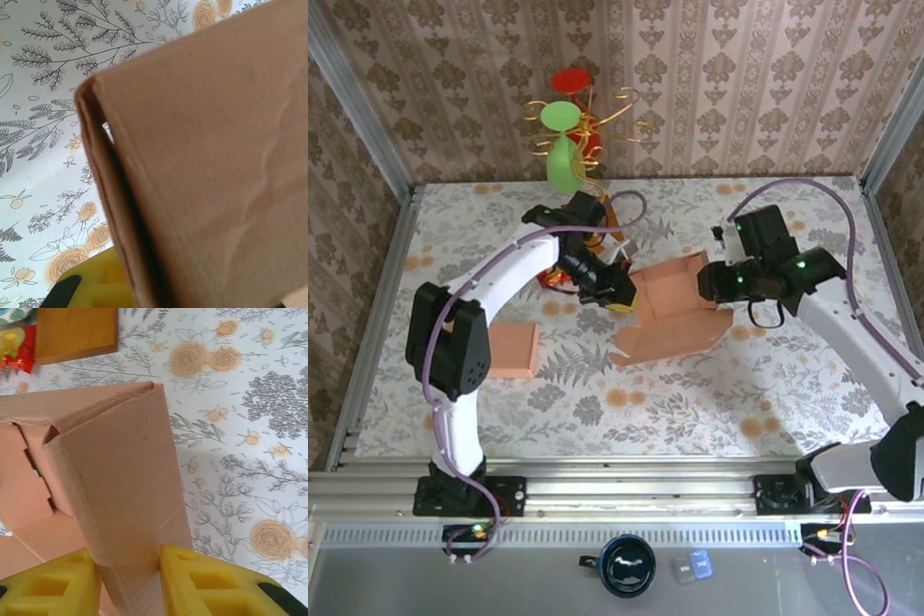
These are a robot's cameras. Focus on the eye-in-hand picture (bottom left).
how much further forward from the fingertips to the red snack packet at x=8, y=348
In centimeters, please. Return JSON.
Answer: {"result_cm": 32.2}
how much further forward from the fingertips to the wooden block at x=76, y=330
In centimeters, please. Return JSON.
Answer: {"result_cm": 30.9}
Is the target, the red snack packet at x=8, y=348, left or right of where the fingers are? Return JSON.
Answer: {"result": "left"}
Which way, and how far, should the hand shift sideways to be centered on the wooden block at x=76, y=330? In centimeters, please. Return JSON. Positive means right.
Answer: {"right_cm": -6.7}
